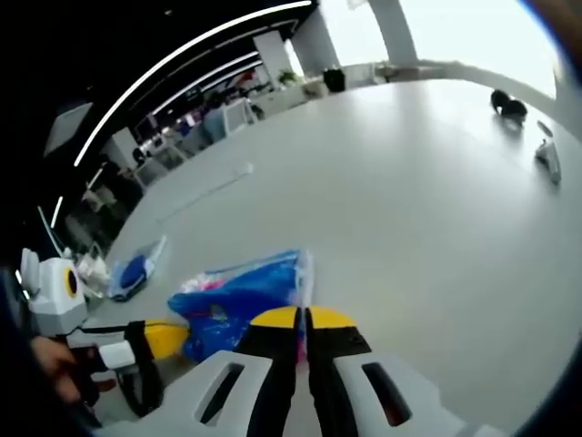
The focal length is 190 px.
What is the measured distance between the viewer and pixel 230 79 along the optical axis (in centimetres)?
396.4

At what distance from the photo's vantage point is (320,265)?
184mm

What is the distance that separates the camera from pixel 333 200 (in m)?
0.244

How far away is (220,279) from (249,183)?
0.725ft

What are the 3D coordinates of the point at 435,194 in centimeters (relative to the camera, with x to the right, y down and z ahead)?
(16.3, -3.3, 19.0)

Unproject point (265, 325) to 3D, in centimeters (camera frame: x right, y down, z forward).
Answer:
(-1.6, 5.0, 8.3)

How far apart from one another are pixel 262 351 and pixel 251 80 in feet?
19.079

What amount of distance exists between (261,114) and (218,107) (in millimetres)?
1082

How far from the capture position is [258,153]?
1.561 feet

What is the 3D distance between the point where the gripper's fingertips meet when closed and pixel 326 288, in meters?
0.039

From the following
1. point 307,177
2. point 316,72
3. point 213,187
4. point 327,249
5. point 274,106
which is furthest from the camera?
point 316,72

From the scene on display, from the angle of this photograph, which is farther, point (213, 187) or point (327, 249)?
point (213, 187)

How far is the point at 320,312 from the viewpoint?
0.098 m

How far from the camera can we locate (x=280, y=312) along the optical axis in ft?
0.316

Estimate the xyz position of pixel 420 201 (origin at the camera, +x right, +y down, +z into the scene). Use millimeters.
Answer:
(140, -23, 192)

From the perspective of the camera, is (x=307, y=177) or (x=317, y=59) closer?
(x=307, y=177)

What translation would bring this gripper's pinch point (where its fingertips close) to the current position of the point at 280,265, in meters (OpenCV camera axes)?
(-0.027, -0.019, 0.029)

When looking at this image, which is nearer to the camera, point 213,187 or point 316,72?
point 213,187

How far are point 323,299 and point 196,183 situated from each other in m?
0.506

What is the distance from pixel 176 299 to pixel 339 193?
225mm

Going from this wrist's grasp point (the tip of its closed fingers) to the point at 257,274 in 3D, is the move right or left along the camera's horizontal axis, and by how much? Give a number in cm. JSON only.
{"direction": "left", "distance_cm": 4.6}

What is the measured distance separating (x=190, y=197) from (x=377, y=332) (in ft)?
1.631

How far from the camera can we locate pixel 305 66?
407.8 cm

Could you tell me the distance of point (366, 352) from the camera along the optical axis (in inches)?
2.48

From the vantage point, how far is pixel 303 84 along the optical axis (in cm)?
260.3

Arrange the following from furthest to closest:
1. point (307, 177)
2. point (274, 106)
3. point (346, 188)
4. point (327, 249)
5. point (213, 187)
point (274, 106)
point (213, 187)
point (307, 177)
point (346, 188)
point (327, 249)

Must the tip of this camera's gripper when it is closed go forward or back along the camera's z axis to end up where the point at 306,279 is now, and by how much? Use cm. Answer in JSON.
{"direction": "forward", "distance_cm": 2.1}
